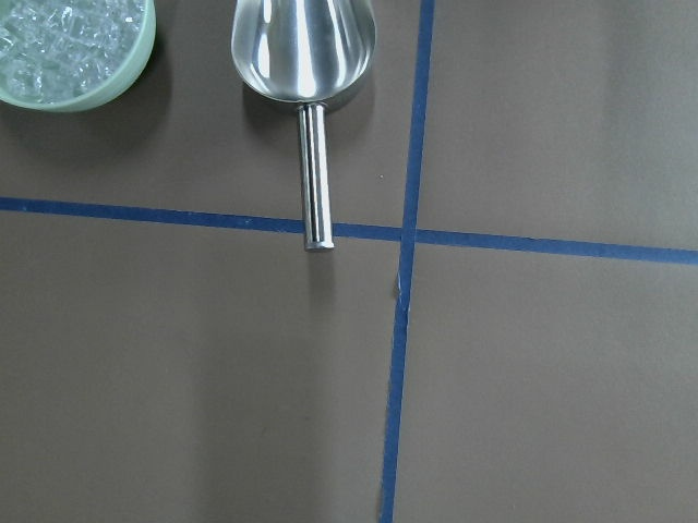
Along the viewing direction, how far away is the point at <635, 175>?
Roughly 36.1 cm

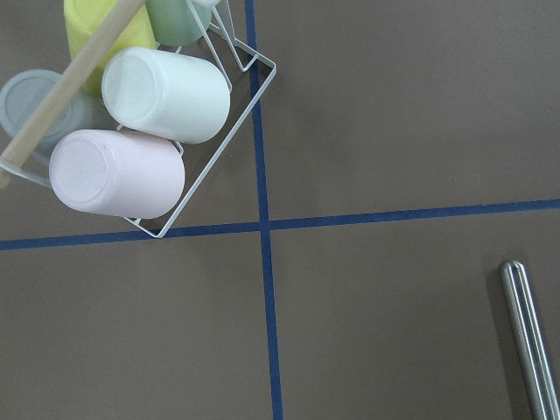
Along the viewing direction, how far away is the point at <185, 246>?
Roughly 43.3 cm

